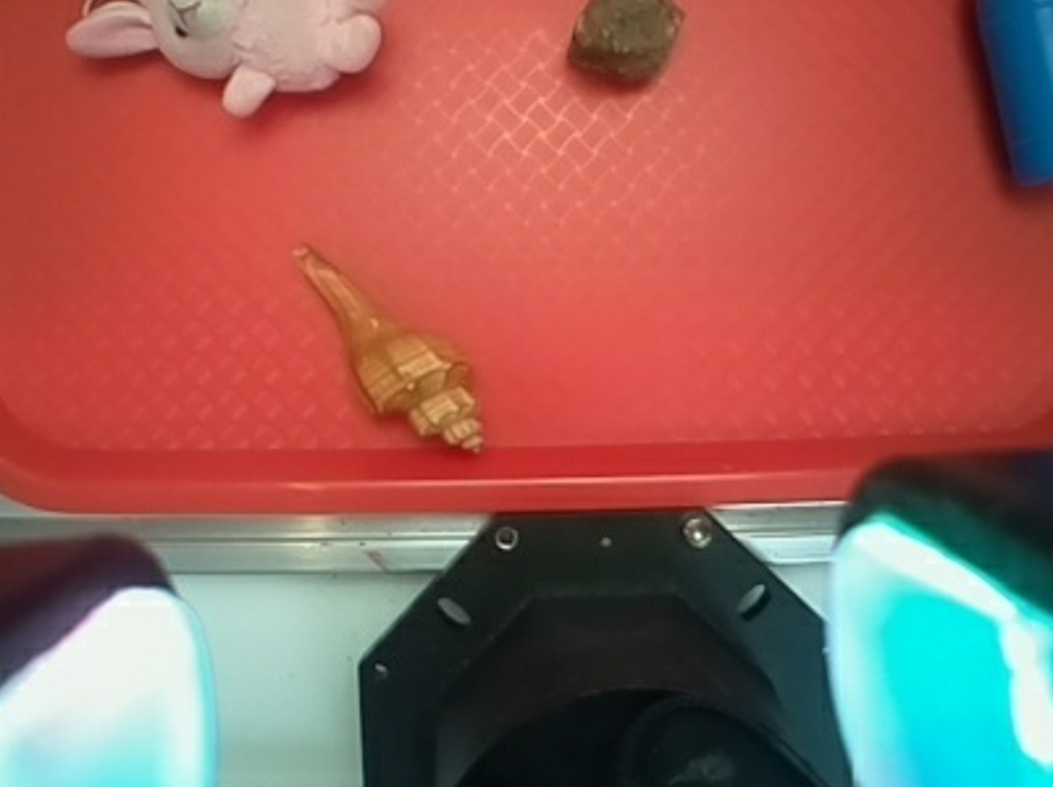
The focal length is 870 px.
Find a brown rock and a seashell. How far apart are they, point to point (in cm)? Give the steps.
Brown rock: at (628, 27), depth ≈ 26.0 cm
Seashell: at (400, 358), depth ≈ 25.9 cm
Offset in the image plane ≈ 12.1 cm
Depth offset = 26.0 - 25.9 = 0.1 cm
Straight-line distance = sqrt(offset in the image plane^2 + depth offset^2) = sqrt(12.1^2 + 0.1^2) = 12.1 cm
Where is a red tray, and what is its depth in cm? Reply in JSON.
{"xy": [547, 457], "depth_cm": 27.7}
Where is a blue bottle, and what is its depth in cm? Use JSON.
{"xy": [1043, 32], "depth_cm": 26.9}
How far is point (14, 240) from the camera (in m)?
0.28
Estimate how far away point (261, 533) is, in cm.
27.9
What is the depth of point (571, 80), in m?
0.29
